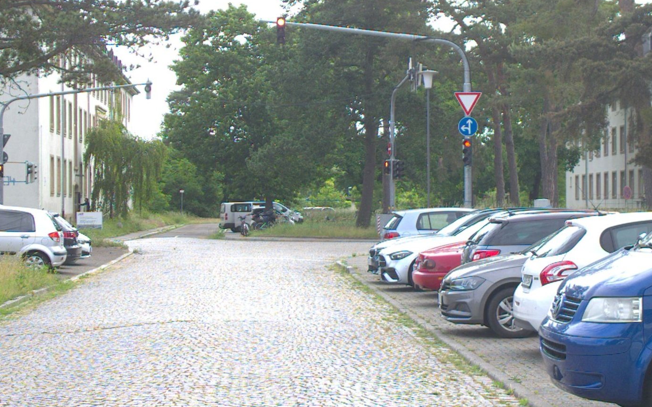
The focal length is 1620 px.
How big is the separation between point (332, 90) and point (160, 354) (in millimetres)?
59847

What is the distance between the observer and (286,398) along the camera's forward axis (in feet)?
42.0

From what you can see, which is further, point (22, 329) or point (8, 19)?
point (8, 19)

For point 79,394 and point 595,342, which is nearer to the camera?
point 595,342

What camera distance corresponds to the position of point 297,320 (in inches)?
854

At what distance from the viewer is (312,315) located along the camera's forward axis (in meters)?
22.8

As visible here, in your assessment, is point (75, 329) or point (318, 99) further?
point (318, 99)

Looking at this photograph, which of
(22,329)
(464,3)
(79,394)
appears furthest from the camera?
(464,3)

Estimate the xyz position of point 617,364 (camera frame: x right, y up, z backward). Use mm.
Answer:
(1955, -1079, -10916)

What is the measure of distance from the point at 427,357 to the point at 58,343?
164 inches

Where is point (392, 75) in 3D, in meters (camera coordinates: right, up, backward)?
(3.17, 6.08, -77.50)

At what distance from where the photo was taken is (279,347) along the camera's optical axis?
1737 centimetres

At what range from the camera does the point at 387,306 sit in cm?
2552

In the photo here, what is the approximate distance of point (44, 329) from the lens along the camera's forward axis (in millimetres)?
20376

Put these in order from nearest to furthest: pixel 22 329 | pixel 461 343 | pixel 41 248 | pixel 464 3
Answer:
pixel 461 343, pixel 22 329, pixel 41 248, pixel 464 3

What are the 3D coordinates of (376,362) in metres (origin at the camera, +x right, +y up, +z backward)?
(0.50, -1.58, -16.06)

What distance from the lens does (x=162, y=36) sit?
51.4 metres

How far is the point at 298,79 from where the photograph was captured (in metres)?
76.9

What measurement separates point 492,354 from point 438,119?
2240 inches

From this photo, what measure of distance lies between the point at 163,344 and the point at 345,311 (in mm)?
6109

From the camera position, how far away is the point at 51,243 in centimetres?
3366

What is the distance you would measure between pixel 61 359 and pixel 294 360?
7.72 ft

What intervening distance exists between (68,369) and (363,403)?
3607 mm
